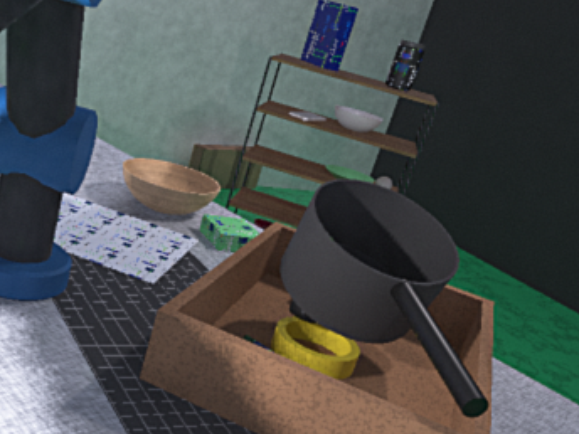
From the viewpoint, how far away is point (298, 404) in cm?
63.4

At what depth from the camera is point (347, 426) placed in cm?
62.7

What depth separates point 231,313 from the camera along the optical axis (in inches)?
34.21

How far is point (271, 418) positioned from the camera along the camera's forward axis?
64.4 cm

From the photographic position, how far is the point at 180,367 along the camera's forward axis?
65.7cm

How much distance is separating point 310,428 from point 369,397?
0.194 feet

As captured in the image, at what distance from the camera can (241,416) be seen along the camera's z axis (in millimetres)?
651

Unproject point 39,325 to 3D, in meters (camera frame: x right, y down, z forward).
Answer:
(-0.253, 0.111, 0.703)

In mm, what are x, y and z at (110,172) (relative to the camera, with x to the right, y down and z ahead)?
(-325, -81, 1289)

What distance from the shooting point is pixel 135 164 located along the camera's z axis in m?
1.212

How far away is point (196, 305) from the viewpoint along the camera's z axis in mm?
723

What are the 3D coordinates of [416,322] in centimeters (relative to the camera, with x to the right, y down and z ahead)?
(11.5, 9.8, 69.4)

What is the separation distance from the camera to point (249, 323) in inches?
33.80
